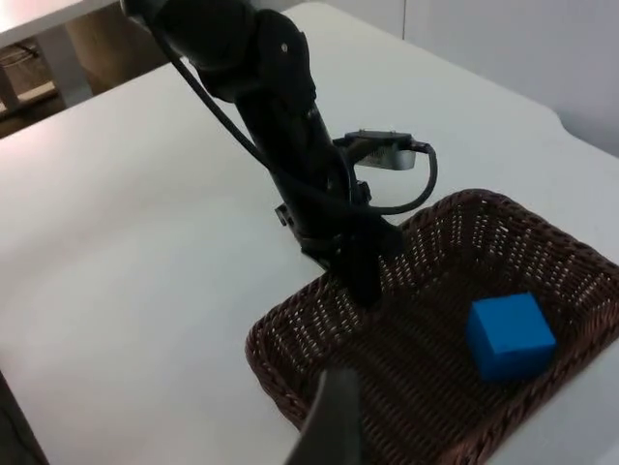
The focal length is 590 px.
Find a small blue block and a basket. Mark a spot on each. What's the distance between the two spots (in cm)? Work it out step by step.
Small blue block: at (513, 343), depth ≈ 46.6 cm
Basket: at (476, 246), depth ≈ 59.6 cm
Gap across the image ≈ 7.7 cm
Depth gap = 59.6 - 46.6 = 13.0 cm
Distance = √(gap across the image² + depth gap²) = √(7.7² + 13.0²) = 15.1 cm
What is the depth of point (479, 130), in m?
0.761
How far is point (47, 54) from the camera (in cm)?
124.0
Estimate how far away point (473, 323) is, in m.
0.502
